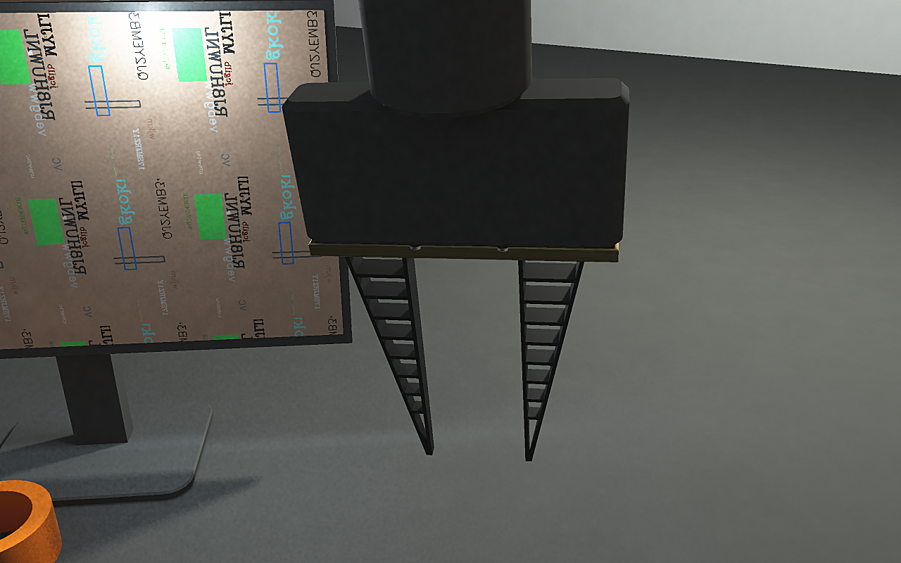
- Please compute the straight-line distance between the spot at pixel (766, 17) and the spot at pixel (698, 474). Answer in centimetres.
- 269.3 centimeters
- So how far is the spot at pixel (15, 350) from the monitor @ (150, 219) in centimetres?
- 20.6 centimeters
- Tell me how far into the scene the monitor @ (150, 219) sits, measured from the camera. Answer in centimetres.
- 78.7 centimeters
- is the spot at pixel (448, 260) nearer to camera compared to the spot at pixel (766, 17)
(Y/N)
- Y
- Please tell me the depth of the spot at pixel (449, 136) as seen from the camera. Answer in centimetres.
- 28.5 centimeters
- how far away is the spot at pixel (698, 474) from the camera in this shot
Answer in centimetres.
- 86.8 centimeters
